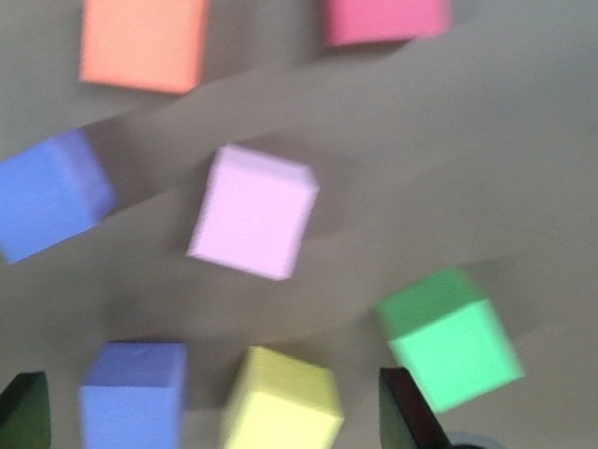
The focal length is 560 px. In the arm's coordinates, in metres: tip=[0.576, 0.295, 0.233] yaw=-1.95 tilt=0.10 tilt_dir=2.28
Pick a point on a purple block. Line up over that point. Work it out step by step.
Purple block: pixel (258, 202)
Spot straight below the gripper: (242, 217)
Offset right in the image ≈ 0.009 m
Offset up in the image ≈ 0.010 m
Image right, in the arm's axes = (cos(yaw), sin(yaw)) = (cos(-1.95), sin(-1.95)) = (-0.370, -0.929)
Image up, in the arm's axes = (-sin(yaw), cos(yaw)) = (0.929, -0.370)
Move = offset right * image right + offset up * image up = 0.009 * (-0.370, -0.929) + 0.010 * (0.929, -0.370) = (0.006, -0.012) m
New position = tip + move = (0.576, 0.295) + (0.006, -0.012) = (0.582, 0.283) m
Length of the move = sqrt(0.006^2 + (-0.012)^2) = 0.013 m
Lined up already (within 0.02 m)? 0.013 < 0.02, so yes
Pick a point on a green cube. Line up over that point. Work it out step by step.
Green cube: pixel (445, 332)
Spot straight below the gripper: (242, 217)
Offset right in the image ≈ 0.127 m
Offset up in the image ≈ -0.078 m
Image right, in the arm's axes = (cos(yaw), sin(yaw)) = (cos(-1.95), sin(-1.95)) = (-0.370, -0.929)
Image up, in the arm's axes = (-sin(yaw), cos(yaw)) = (0.929, -0.370)
Move = offset right * image right + offset up * image up = 0.127 * (-0.370, -0.929) + (-0.078) * (0.929, -0.370) = (-0.119, -0.089) m
New position = tip + move = (0.576, 0.295) + (-0.119, -0.089) = (0.457, 0.206) m
Length of the move = sqrt((-0.119)^2 + (-0.089)^2) = 0.149 m
Lined up already (within 0.02 m)? 0.149 >= 0.02, so no
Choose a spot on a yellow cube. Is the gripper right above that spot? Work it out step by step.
Yellow cube: pixel (281, 419)
Spot straight below the gripper: (242, 217)
Offset right in the image ≈ 0.023 m
Offset up in the image ≈ -0.139 m
Image right, in the arm's axes = (cos(yaw), sin(yaw)) = (cos(-1.95), sin(-1.95)) = (-0.370, -0.929)
Image up, in the arm's axes = (-sin(yaw), cos(yaw)) = (0.929, -0.370)
Move = offset right * image right + offset up * image up = 0.023 * (-0.370, -0.929) + (-0.139) * (0.929, -0.370) = (-0.138, 0.030) m
New position = tip + move = (0.576, 0.295) + (-0.138, 0.030) = (0.438, 0.325) m
Length of the move = sqrt((-0.138)^2 + 0.030^2) = 0.141 m
Lined up (within 0.02 m)? 0.141 >= 0.02, so no
